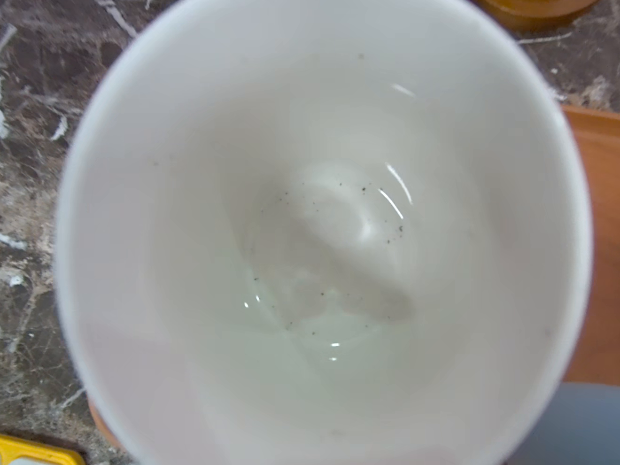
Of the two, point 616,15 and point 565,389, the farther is point 616,15.
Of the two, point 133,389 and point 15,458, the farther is point 15,458.
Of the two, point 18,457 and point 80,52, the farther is point 80,52.
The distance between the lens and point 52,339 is 0.202 m.
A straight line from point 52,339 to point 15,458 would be 0.059 m long.
